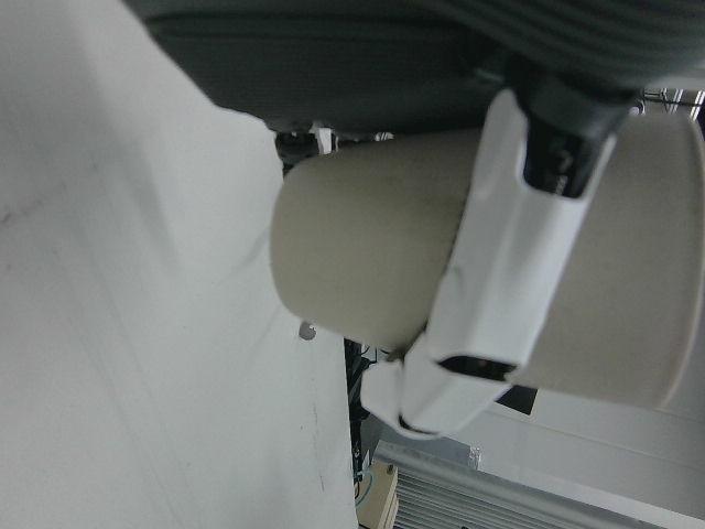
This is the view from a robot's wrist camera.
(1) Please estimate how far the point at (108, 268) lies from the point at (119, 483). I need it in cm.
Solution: I get 14.9 cm.
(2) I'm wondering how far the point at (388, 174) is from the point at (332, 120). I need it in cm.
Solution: My estimate is 1.8 cm.
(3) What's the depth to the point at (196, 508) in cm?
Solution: 44.1 cm.
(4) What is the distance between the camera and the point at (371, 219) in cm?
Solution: I'd say 10.9 cm.
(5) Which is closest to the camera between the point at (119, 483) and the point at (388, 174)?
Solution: The nearer one is the point at (388, 174).
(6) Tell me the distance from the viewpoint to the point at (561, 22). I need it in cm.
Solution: The depth is 5.8 cm.
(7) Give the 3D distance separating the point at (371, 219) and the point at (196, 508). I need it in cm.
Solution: My estimate is 42.4 cm.
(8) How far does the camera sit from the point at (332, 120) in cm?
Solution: That's 10.0 cm.
